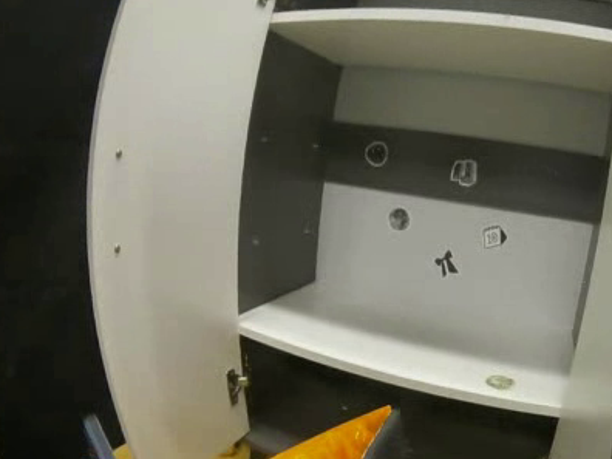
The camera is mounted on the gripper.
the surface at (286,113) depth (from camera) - 0.71 meters
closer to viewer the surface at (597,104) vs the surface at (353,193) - the surface at (597,104)
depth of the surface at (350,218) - 0.87 meters
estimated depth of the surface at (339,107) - 0.85 meters
